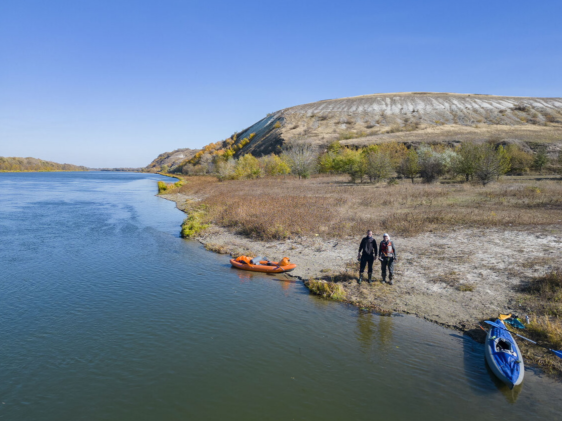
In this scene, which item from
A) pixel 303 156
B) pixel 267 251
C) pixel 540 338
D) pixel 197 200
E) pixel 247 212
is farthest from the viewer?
pixel 303 156

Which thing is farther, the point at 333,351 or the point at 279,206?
the point at 279,206

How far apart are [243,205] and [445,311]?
21505 millimetres

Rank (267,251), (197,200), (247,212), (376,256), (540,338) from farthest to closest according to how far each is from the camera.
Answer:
(197,200), (247,212), (267,251), (376,256), (540,338)

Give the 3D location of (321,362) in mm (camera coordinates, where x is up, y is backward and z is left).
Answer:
(-4397, -9656, -1180)

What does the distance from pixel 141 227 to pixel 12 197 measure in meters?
41.3

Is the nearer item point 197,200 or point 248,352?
point 248,352

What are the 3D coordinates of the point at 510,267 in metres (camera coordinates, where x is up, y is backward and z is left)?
(-2.57, -14.99, -10.36)

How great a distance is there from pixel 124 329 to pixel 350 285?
357 inches

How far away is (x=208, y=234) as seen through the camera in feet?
85.0

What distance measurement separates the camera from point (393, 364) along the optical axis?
9545 millimetres

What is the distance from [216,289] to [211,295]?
0.68 meters

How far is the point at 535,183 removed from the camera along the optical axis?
4076cm

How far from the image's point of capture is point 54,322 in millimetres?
12031

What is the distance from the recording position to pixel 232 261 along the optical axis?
18667 mm

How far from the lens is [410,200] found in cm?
3209

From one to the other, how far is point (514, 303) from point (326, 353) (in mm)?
7388

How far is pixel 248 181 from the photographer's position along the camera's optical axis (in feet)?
200

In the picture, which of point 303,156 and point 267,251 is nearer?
point 267,251

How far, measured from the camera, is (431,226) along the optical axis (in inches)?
887

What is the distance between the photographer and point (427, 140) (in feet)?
241

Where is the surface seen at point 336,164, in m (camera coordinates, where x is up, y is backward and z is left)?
(8.83, -63.62, -10.60)

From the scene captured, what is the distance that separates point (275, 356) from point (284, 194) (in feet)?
99.6
